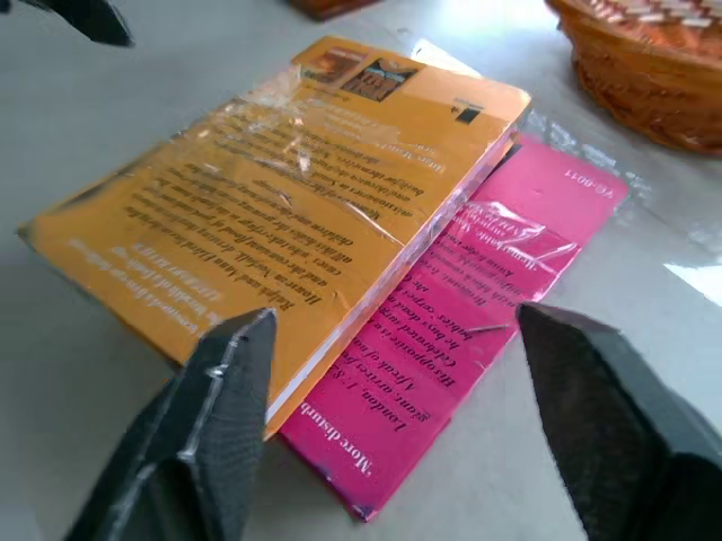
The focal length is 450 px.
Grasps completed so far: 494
Q1. From this vantage point, how far off is the surface at (x=122, y=444), in metres? Answer in JSON.
A1. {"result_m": 0.061}

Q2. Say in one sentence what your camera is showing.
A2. Two plastic-covered books, one orange and one pink, lie overlapping on a grey surface between my dark gripper fingers, with part of a woven basket behind them.

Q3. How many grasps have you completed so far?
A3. 494 grasps

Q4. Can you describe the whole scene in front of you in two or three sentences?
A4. I see an orange book resting partly on top of a bright pink one, both with printed text on their covers. They lie on a smooth grey surface, with a brown woven basket partly in view at the top right. My two dark gripper fingers reach in from the bottom of the view.

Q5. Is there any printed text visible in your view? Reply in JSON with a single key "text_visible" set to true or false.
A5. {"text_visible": true}

